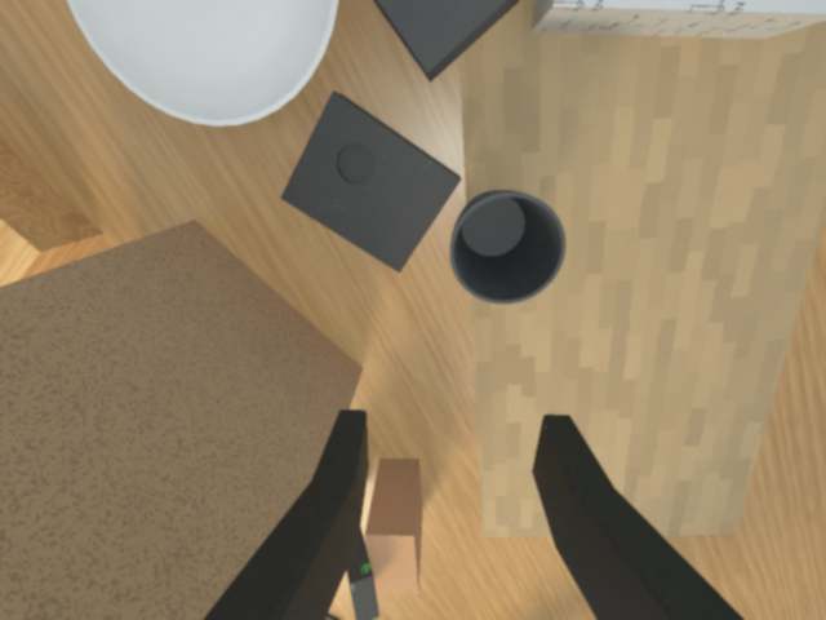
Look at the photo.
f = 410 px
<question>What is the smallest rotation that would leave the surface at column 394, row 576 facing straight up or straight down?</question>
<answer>0 degrees.</answer>
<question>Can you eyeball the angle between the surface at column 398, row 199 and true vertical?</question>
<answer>90 degrees.</answer>
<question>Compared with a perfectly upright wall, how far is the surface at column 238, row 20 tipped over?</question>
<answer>90 degrees.</answer>
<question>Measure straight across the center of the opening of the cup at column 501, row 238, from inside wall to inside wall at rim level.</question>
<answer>54 mm.</answer>
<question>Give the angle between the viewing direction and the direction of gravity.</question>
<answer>23 degrees.</answer>
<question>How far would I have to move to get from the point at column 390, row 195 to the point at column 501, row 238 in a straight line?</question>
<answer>79 mm.</answer>
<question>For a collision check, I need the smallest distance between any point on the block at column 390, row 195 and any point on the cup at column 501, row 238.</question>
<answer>10 mm.</answer>
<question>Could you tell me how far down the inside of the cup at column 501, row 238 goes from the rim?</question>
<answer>64 mm.</answer>
